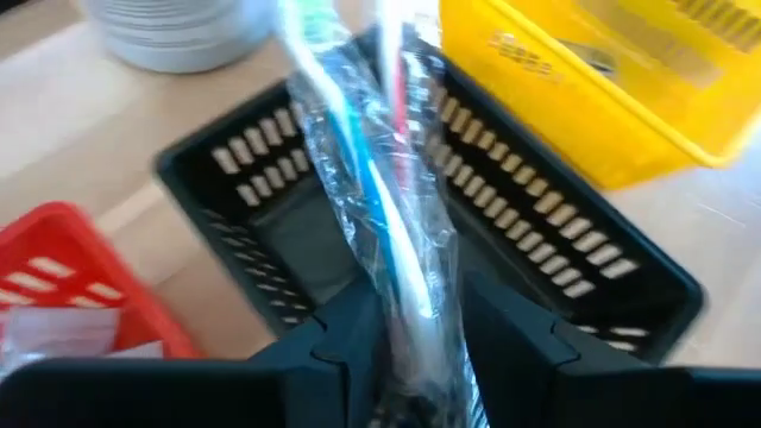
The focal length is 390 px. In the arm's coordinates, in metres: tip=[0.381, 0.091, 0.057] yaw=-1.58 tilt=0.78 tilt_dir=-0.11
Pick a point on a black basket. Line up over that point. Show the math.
Black basket: pixel (548, 239)
Spot straight below the gripper: (419, 284)
Error right in the picture ≈ 0.061 m
Error up in the picture ≈ 0.029 m
Picture right, in the arm's axes = (cos(yaw), sin(yaw)) = (cos(-1.58), sin(-1.58)) = (-0.009, -1.000)
Picture up, in the arm's axes = (-sin(yaw), cos(yaw)) = (1.000, -0.009)
Move = error right · picture right + error up · picture up = 0.061 · (-0.009, -1.000) + 0.029 · (1.000, -0.009) = (0.028, -0.061) m
Goal = tip + move = (0.381, 0.091) + (0.028, -0.061) = (0.409, 0.030) m
Distance to move = √(0.028² + (-0.061)²) = 0.067 m
Already lined up (within 0.02 m)? 0.067 ≥ 0.02, so no
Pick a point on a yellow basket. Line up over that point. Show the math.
Yellow basket: pixel (646, 120)
Spot straight below the gripper: (419, 284)
Error right in the picture ≈ 0.089 m
Error up in the picture ≈ 0.065 m
Picture right, in the arm's axes = (cos(yaw), sin(yaw)) = (cos(-1.58), sin(-1.58)) = (-0.009, -1.000)
Picture up, in the arm's axes = (-sin(yaw), cos(yaw)) = (1.000, -0.009)
Move = error right · picture right + error up · picture up = 0.089 · (-0.009, -1.000) + 0.065 · (1.000, -0.009) = (0.064, -0.090) m
Goal = tip + move = (0.381, 0.091) + (0.064, -0.090) = (0.445, 0.001) m
Distance to move = √(0.064² + (-0.090)²) = 0.110 m
Already lined up (within 0.02 m)? 0.110 ≥ 0.02, so no
